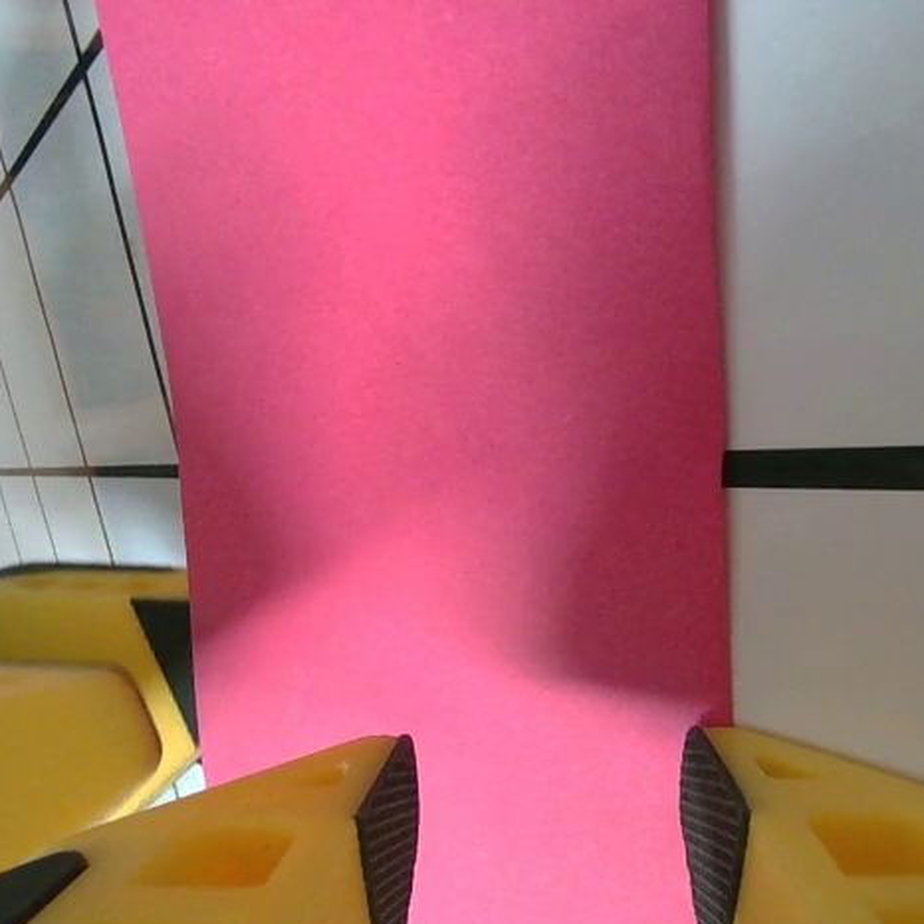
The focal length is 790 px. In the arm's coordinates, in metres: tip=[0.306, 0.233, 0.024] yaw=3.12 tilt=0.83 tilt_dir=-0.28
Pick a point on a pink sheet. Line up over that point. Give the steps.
Pink sheet: at (431, 217)
Spot straight below the gripper: (607, 739)
Offset right in the picture ~ -0.028 m
Offset up in the picture ~ 0.064 m
Picture right, in the arm's axes = (cos(yaw), sin(yaw)) = (cos(3.12), sin(3.12)) = (-1.000, 0.022)
Picture up, in the arm's axes = (-sin(yaw), cos(yaw)) = (-0.022, -1.000)
Move = offset right * picture right + offset up * picture up = -0.028 * (-1.000, 0.022) + 0.064 * (-0.022, -1.000) = (0.027, -0.065) m
New position = tip + move = (0.306, 0.233) + (0.027, -0.065) = (0.333, 0.168) m
Length of the move = sqrt(0.027**2 + (-0.065)**2) = 0.070 m
Lined up already (within 0.02 m)? 0.070 >= 0.02, so no
